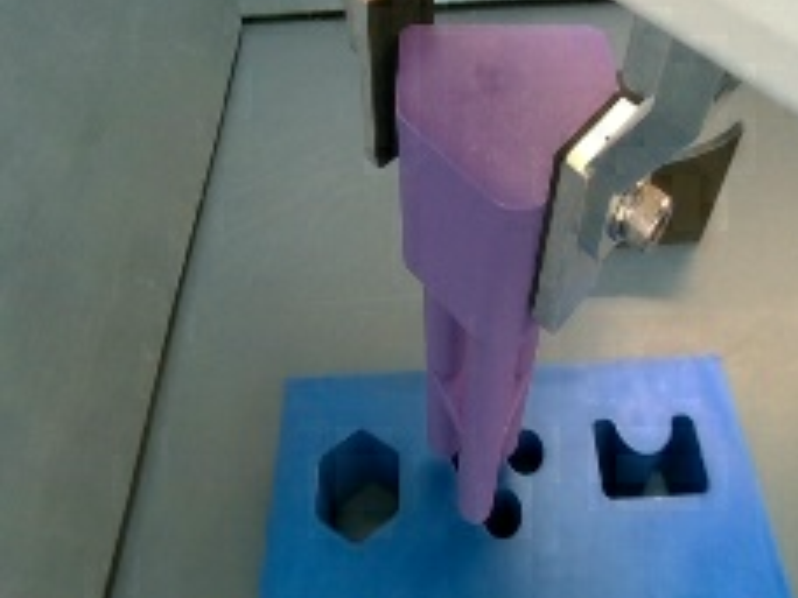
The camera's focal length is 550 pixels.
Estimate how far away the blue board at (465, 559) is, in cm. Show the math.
Real size ≈ 22.6 cm
Endpoints: (267, 559), (775, 559)
Apparent size = 775 − 267 = 508 px
Distance = focal length × real size ÷ apparent size = 550 × 22.6 ÷ 508 = 24.5 cm
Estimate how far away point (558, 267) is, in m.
0.137
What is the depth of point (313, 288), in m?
0.377
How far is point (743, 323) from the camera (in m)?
0.352
